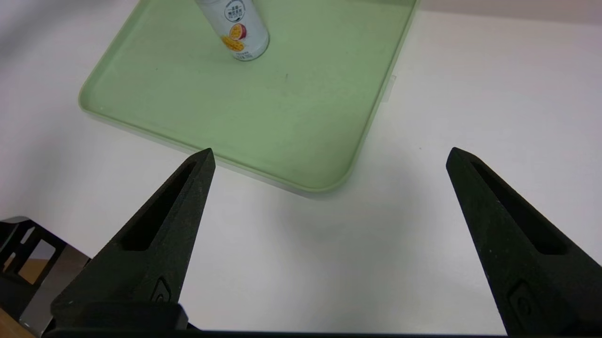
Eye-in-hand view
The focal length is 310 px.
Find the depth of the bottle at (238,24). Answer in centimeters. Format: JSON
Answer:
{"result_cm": 30.0}
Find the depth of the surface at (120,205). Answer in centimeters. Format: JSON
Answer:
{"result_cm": 33.2}
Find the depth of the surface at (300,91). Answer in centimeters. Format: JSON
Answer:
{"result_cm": 31.7}
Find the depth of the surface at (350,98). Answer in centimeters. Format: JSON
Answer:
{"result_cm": 29.9}
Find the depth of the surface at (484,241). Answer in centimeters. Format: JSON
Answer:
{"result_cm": 9.1}
